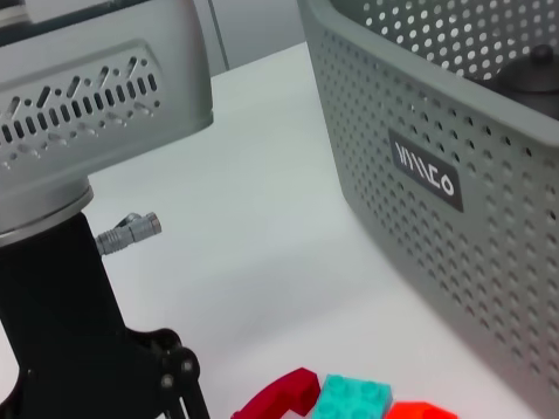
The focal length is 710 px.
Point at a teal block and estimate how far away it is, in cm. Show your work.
Pixel: (347, 398)
Edges: (319, 396), (391, 396)
Span in the image = 391 − 319 = 72 px
Physical span ≈ 3.3 cm
Distance = focal length × physical span ÷ span in the image = 710 × 3.3 ÷ 72 = 32.5 cm
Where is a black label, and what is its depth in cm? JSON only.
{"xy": [426, 167], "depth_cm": 31.0}
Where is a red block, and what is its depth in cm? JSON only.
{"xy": [296, 392], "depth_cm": 34.2}
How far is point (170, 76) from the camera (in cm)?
22.7
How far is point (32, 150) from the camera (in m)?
0.22
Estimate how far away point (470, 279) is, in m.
0.32
